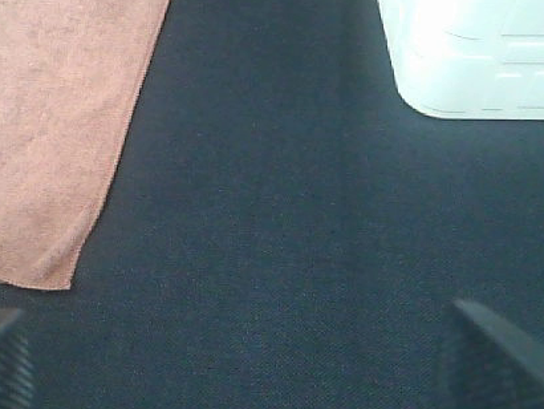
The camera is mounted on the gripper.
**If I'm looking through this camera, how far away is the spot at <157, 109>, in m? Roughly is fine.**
roughly 0.48 m

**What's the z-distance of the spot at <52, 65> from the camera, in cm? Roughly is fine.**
roughly 50 cm

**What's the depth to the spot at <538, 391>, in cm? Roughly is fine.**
roughly 9 cm

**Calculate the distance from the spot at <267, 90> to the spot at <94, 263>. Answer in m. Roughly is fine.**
roughly 0.19 m

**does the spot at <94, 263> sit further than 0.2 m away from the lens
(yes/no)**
yes

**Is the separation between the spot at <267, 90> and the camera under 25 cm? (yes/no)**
no

